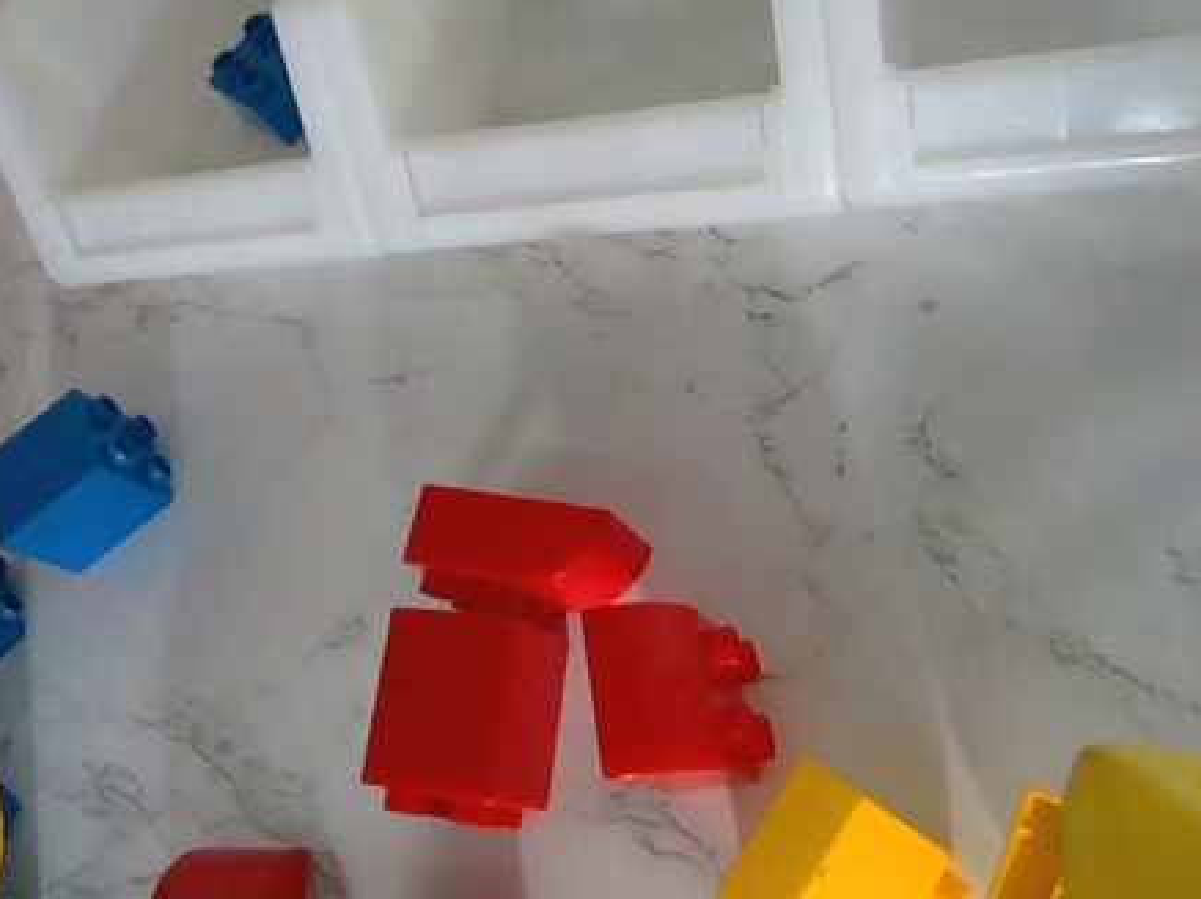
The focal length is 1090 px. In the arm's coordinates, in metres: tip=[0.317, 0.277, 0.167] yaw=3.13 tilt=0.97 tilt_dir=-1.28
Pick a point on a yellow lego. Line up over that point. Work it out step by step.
Yellow lego: at (839, 881)
Going straight down, the gripper lands at: (800, 870)
Gap right in the picture ~ 0.007 m
Gap up in the picture ~ -0.002 m
Picture right, in the arm's axes = (cos(yaw), sin(yaw)) = (cos(3.13), sin(3.13)) = (-1.000, 0.012)
Picture up, in the arm's axes = (-sin(yaw), cos(yaw)) = (-0.012, -1.000)
Move = gap right * picture right + gap up * picture up = 0.007 * (-1.000, 0.012) + (-0.002) * (-0.012, -1.000) = (-0.007, 0.002) m
Target = tip + move = (0.317, 0.277) + (-0.007, 0.002) = (0.310, 0.279) m
Distance to move = sqrt((-0.007)**2 + 0.002**2) = 0.007 m
Lined up to begin with (within 0.02 m)? 0.007 < 0.02, so yes
